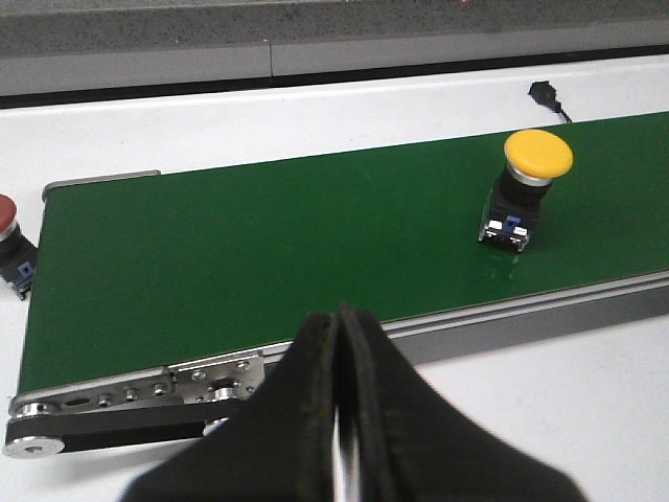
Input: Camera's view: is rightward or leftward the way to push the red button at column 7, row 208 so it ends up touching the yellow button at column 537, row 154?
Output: rightward
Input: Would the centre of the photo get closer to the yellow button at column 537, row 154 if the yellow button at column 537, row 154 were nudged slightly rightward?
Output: no
